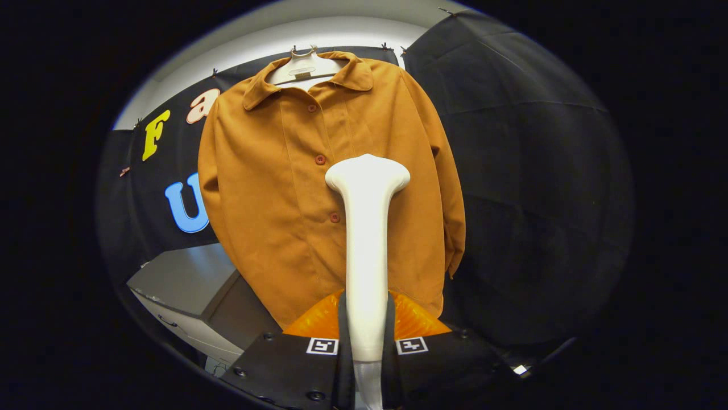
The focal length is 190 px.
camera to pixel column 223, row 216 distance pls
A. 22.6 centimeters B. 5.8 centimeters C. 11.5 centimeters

A. 22.6 centimeters

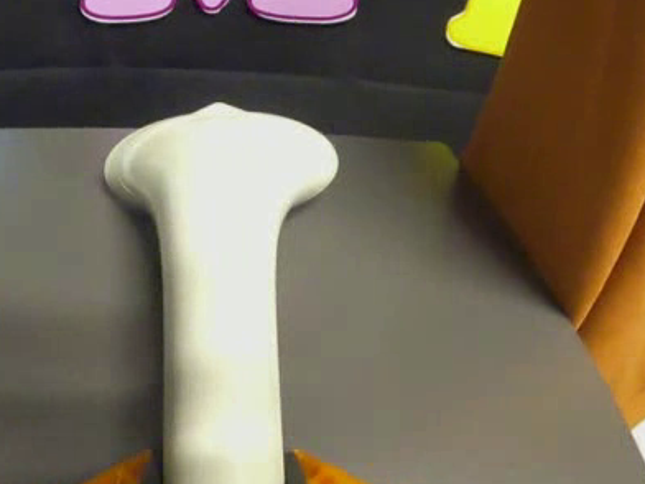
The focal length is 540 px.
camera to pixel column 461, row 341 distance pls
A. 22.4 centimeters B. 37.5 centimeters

A. 22.4 centimeters

